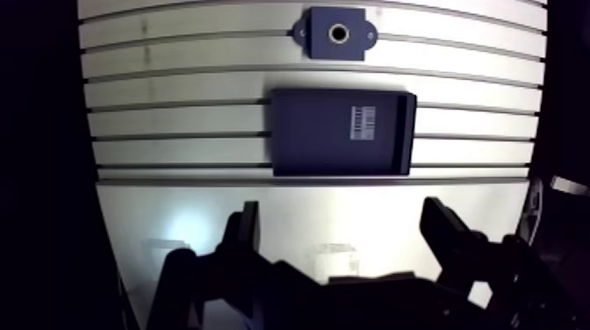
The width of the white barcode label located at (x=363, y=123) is 4 centimeters.
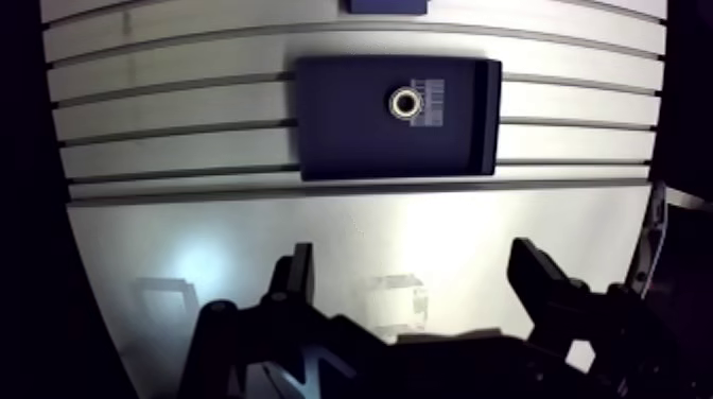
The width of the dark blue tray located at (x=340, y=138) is 13 centimeters.
